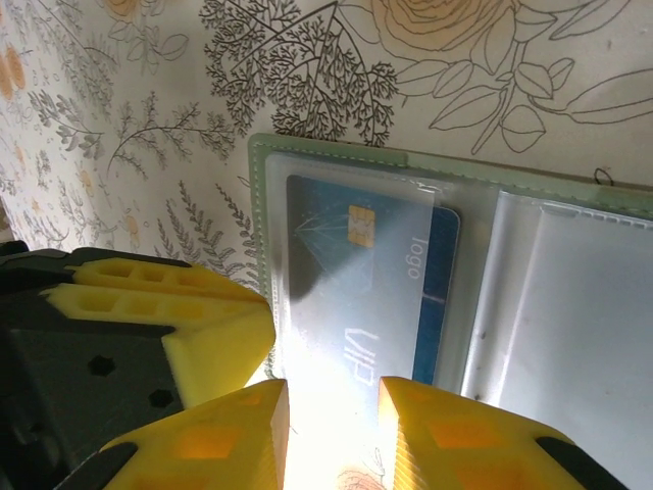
Which way — right or left — should the gripper move to line up with the card holder located at x=547, y=303? right
To reach the blue credit card, which way would the card holder located at x=547, y=303 need to slide across the image, right or left? left
